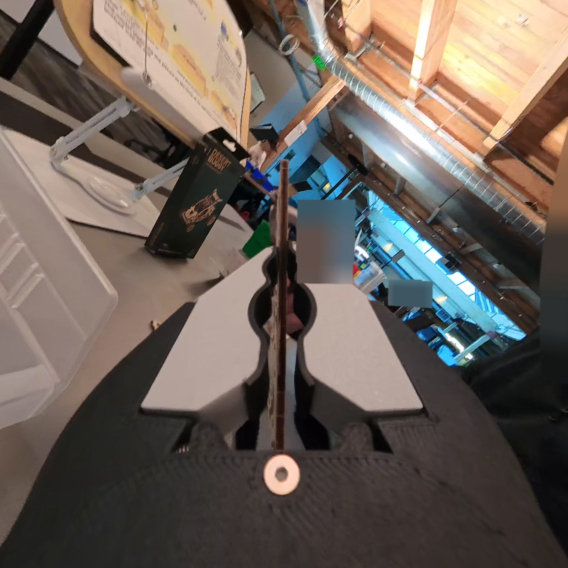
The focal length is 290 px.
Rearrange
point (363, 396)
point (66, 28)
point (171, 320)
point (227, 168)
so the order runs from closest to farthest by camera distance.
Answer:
point (363, 396) → point (171, 320) → point (66, 28) → point (227, 168)

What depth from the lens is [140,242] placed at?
41.8 cm

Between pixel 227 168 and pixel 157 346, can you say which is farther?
pixel 227 168

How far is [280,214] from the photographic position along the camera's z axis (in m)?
0.13

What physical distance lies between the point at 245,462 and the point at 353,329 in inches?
1.83

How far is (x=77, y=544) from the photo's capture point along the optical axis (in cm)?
4.3

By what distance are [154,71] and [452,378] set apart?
41.7 cm

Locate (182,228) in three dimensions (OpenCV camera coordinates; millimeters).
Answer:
(-152, -83, 428)

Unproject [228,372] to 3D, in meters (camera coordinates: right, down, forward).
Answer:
(-0.014, 0.022, 0.072)

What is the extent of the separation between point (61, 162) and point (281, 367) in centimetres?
43.2

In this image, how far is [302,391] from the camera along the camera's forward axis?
76 mm

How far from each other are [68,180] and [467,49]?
4488 mm

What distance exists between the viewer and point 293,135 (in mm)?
4770

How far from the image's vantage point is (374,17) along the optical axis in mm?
3956

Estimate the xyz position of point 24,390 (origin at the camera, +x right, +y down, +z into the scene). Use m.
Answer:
(-0.120, 0.050, 0.133)

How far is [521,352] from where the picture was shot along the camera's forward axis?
35.8 cm

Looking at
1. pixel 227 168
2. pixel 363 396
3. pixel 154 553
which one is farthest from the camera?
pixel 227 168

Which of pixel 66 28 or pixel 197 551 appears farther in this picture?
pixel 66 28

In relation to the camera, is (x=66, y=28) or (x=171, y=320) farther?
(x=66, y=28)

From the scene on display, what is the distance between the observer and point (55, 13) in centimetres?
325.4

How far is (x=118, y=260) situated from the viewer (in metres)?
0.35

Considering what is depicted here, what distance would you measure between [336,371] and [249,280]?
0.05m

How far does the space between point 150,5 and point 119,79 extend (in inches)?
4.36
